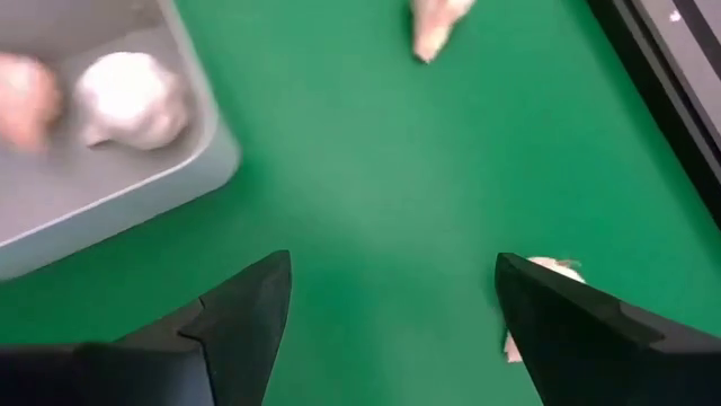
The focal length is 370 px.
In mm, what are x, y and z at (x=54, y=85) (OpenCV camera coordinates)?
(-186, -73, 219)

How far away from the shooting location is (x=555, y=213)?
0.852 feet

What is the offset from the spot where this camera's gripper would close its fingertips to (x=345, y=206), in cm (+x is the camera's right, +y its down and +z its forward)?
(-2.2, -1.8, 14.0)

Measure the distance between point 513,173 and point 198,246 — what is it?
8.75 inches

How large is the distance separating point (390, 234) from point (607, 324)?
185 mm

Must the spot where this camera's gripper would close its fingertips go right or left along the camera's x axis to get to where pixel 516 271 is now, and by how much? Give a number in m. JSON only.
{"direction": "right", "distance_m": 0.029}

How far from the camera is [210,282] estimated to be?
0.238 metres

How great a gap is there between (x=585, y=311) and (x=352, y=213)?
18.6 cm

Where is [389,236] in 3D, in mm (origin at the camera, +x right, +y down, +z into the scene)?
(19, 21, 249)

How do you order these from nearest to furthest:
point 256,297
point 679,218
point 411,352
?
point 256,297
point 411,352
point 679,218

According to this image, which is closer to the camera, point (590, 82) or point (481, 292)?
point (481, 292)

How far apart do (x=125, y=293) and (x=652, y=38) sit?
1.344 ft

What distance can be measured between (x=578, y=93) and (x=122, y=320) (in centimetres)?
35.5

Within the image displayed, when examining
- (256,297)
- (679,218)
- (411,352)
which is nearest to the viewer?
(256,297)

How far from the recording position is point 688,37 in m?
0.265

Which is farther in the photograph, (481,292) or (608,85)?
(608,85)

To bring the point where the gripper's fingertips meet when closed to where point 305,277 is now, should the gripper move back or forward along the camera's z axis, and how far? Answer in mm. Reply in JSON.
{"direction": "forward", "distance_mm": 133}

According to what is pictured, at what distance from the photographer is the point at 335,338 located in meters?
0.239

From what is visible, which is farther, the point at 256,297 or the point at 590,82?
the point at 590,82

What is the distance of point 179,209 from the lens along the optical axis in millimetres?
242

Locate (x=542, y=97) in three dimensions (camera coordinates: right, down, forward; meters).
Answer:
(0.134, -0.080, 0.270)

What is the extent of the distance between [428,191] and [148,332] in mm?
213

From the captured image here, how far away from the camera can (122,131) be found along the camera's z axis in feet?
0.646

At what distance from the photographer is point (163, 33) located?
0.250 m

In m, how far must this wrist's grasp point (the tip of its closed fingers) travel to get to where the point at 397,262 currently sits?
0.140

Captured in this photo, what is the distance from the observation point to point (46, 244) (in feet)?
0.601

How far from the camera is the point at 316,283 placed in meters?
0.242
